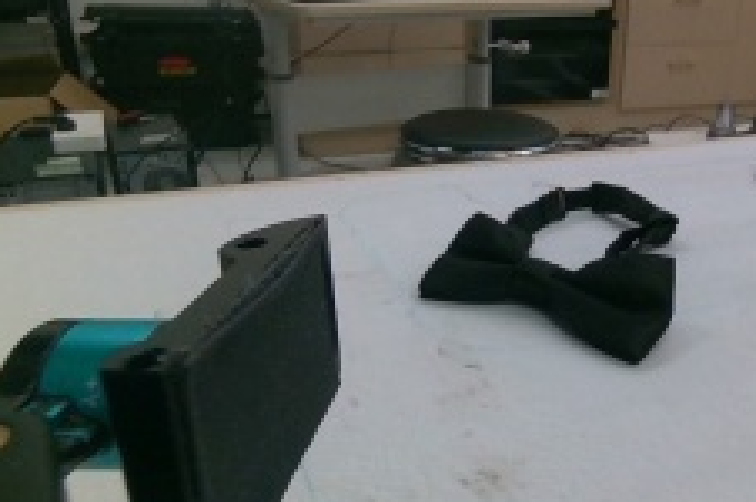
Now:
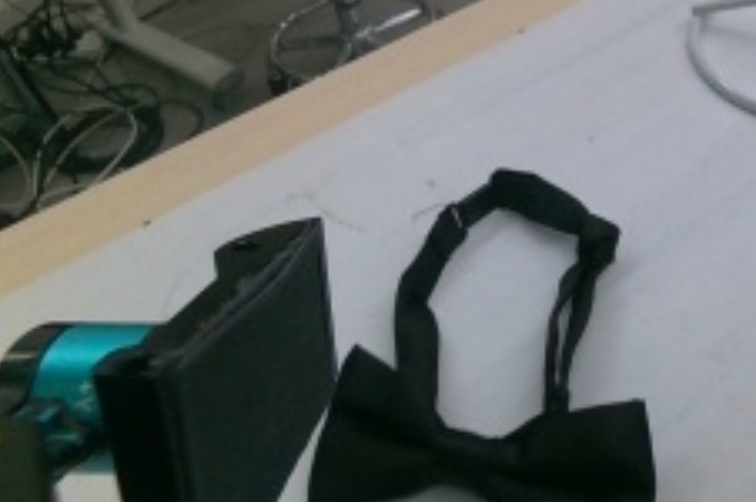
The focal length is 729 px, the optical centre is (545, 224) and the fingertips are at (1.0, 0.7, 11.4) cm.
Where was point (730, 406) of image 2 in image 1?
[740, 312]
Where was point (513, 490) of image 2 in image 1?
[568, 290]
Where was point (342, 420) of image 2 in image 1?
[452, 253]
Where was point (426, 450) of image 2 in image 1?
[512, 264]
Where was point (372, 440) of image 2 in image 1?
[472, 260]
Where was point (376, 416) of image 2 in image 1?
[479, 250]
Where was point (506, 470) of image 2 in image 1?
[566, 278]
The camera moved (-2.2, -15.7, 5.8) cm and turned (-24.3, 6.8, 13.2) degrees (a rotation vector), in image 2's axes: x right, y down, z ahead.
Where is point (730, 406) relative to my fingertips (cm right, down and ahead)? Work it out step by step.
Same point in image 1: (740, 312)
Lens distortion: small
With the camera's turn undone = (740, 312) rotated by (24.3, -6.8, -13.2) degrees = (635, -40)
Shift in y = -40 - 406 = -446 px
Pixels from centre = -40 - 224 = -264 px
Depth = (focal length * move down - pixels from centre * move ahead) / shift = (729 * (-15.7) - (-264) * 5.8) / (-446) = (-11445.3 - (-1531.2)) / (-446) = -9914.1 / (-446) = 22.2 cm
Right of the camera = (x - centre x) * depth / focal length = (730 - 545) * 22.2 / 729 = 5.6 cm
Down from the camera = (y - centre y) * depth / focal length = (406 - 224) * 22.2 / 729 = 5.5 cm
Offset = (right, down, depth) - fingertips = (5.6, 5.5, 22.2) - (1.0, 0.7, 11.4) = (4.6, 4.8, 10.8) cm
Is that point where the fingertips would close? no
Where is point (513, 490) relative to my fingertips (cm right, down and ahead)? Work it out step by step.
Same point in image 1: (568, 290)
Lens distortion: small
With the camera's turn undone = (568, 290) rotated by (24.3, -6.8, -13.2) degrees = (458, -24)
Shift in y = -24 - 490 = -514 px
Pixels from centre = -24 - 224 = -248 px
Depth = (focal length * move down - pixels from centre * move ahead) / shift = (729 * (-15.7) - (-248) * 5.8) / (-514) = (-11445.3 - (-1438.4)) / (-514) = -10006.9 / (-514) = 19.5 cm
Right of the camera = (x - centre x) * depth / focal length = (513 - 545) * 19.5 / 729 = -0.9 cm
Down from the camera = (y - centre y) * depth / focal length = (490 - 224) * 19.5 / 729 = 7.1 cm
Offset = (right, down, depth) - fingertips = (-0.9, 7.1, 19.5) - (1.0, 0.7, 11.4) = (-1.9, 6.4, 8.1) cm
Is that point where the fingertips would close? no
